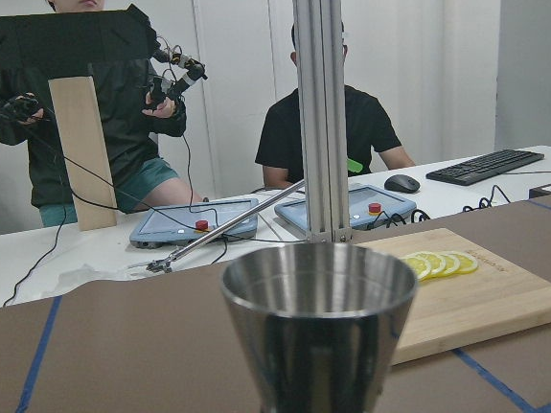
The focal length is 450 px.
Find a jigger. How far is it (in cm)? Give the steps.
Location: (299, 357)
Edge pixels: (235, 327), (402, 327)
Size in the image = 402 - 235 = 167 px
True size ~ 8.1 cm
Distance = focal length * true size / size in the image = 450 * 8.1 / 167 = 21.8 cm
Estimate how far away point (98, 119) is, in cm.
114.8
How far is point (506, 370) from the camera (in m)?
0.399
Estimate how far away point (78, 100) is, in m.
1.113
